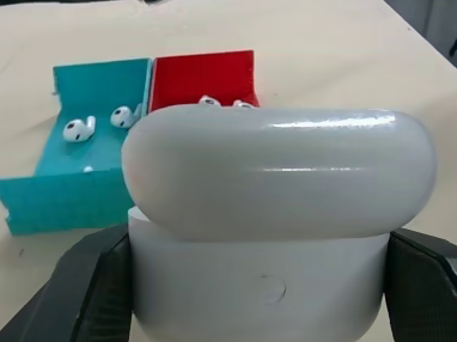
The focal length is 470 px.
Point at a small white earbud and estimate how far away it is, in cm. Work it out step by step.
Location: (77, 130)
Opposite edges: (64, 129), (95, 129)
Span in pixels = 95 − 64 = 31 px
True span ≈ 2.2 cm
Depth = focal length × true span ÷ span in pixels = 470 × 2.2 ÷ 31 = 33.4 cm
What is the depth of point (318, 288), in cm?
8.7
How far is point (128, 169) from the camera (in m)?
0.081
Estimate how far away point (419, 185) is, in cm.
7.9
